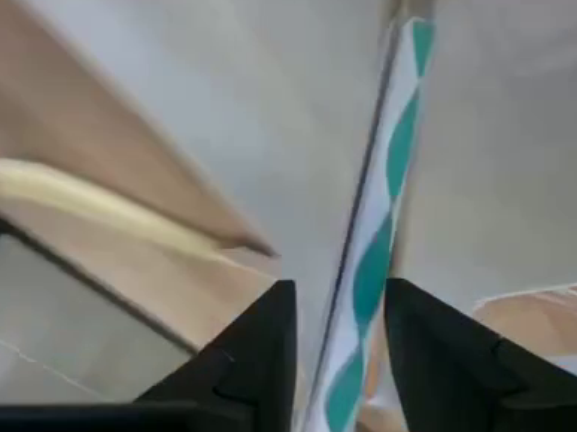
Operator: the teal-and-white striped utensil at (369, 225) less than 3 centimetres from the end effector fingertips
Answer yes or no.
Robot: Yes
